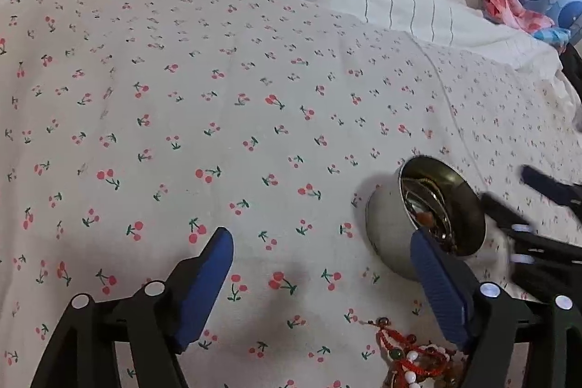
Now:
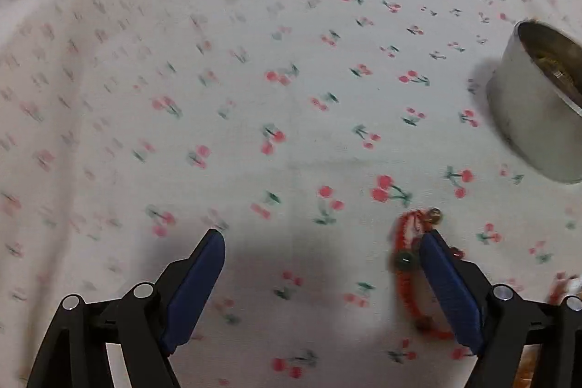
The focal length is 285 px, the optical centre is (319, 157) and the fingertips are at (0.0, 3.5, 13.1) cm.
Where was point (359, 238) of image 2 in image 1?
[258, 312]
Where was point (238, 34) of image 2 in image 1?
[174, 116]
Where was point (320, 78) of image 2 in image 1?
[237, 183]
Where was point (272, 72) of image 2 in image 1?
[199, 169]
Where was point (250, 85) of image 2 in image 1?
[180, 176]
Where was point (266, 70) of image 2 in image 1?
[194, 164]
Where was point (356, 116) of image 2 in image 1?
[262, 223]
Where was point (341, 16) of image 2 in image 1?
[262, 120]
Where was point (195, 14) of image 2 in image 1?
[138, 72]
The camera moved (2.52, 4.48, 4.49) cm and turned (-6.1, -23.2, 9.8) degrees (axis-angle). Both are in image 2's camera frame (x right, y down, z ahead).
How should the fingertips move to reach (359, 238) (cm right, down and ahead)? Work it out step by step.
Match in image 1: (258, 312)
Lens distortion: too large to triangulate
Depth ≈ 12.2 cm
Right of the camera ≈ 1.8 cm
Down from the camera ≈ 3.6 cm
Offset = (right, down, depth) − fingertips = (1.8, 3.6, 12.2) − (0.0, 3.5, 13.1) = (1.8, 0.1, -0.9) cm
Between the fingers? yes
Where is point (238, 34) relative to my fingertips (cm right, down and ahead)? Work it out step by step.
Match in image 1: (174, 116)
Lens distortion: too large to triangulate
Depth ≈ 18.4 cm
Right of the camera ≈ -5.8 cm
Down from the camera ≈ -8.8 cm
Offset = (right, down, depth) − fingertips = (-5.8, -8.8, 18.4) − (0.0, 3.5, 13.1) = (-5.8, -12.3, 5.3) cm
Between the fingers? no
